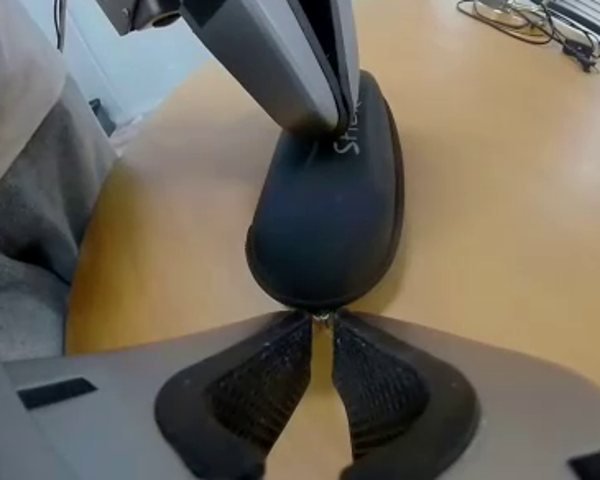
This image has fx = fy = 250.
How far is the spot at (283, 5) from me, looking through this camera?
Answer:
0.059 m
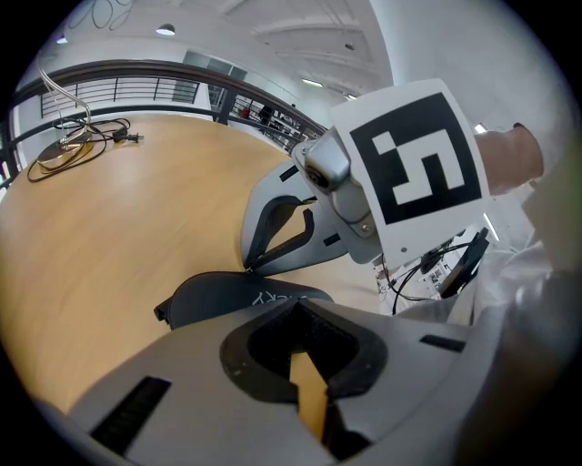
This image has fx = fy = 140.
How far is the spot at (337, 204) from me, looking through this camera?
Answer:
0.103 m
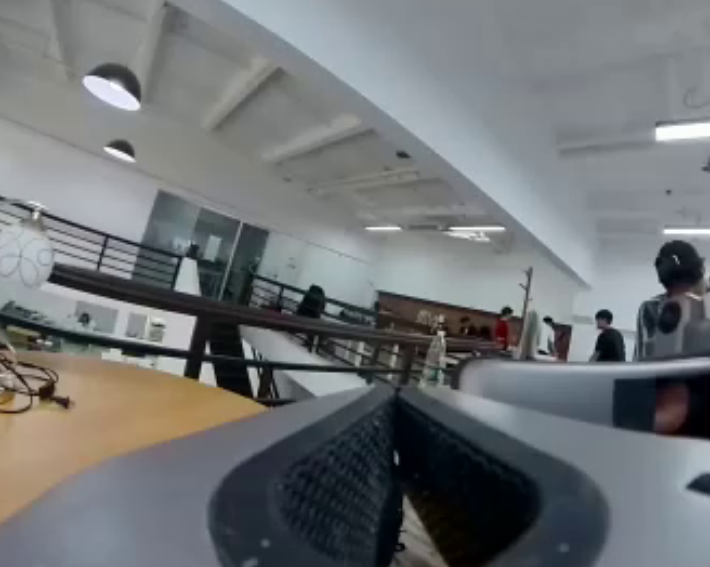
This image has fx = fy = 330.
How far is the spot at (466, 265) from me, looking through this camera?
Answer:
6.182 m
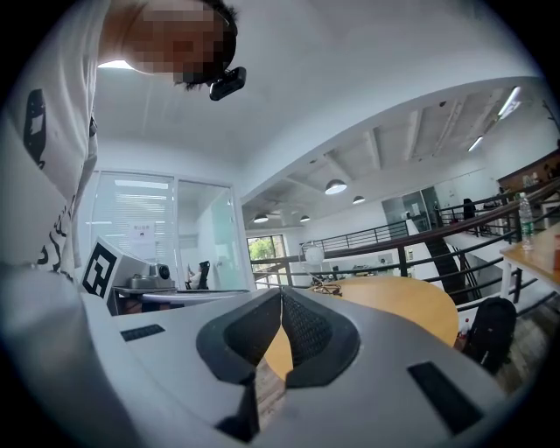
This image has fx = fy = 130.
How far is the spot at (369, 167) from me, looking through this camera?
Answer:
4.698 m
